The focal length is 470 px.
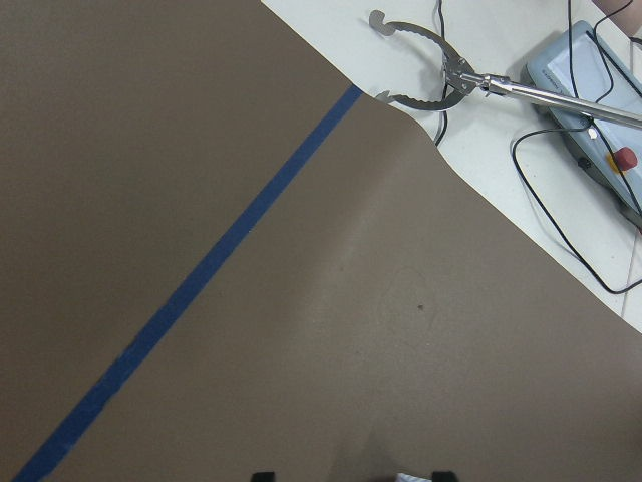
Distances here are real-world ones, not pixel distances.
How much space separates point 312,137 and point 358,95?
2.34 inches

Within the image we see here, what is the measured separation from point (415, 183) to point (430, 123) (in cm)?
22.1

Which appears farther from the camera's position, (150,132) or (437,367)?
(437,367)

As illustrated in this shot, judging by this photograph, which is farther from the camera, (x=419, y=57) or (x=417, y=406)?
(x=419, y=57)

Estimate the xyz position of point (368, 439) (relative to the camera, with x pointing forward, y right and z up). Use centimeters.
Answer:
(25.4, 2.6, -10.6)

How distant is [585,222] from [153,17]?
0.54 m

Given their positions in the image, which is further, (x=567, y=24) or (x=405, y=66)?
(x=567, y=24)

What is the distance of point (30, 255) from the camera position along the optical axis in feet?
0.71

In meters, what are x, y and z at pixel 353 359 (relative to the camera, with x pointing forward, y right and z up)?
(0.267, 0.018, -0.066)

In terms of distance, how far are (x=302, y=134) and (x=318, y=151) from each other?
0.61 inches

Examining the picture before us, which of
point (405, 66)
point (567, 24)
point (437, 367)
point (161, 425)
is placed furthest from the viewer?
point (567, 24)

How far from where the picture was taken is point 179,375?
22.5 cm

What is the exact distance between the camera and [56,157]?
0.773ft

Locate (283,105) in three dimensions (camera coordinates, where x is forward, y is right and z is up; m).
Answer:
(0.309, -0.025, 0.091)

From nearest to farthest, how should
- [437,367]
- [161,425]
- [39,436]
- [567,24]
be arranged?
[39,436], [161,425], [437,367], [567,24]

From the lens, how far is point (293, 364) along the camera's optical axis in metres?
0.25

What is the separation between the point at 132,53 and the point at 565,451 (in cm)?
37.2

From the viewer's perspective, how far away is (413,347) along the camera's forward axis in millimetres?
287

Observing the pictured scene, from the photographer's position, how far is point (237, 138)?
0.28m

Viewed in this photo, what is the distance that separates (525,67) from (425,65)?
0.537 ft

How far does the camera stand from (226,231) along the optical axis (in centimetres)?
26.1

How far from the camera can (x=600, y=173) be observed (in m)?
0.61

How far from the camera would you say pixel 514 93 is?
55.7 cm
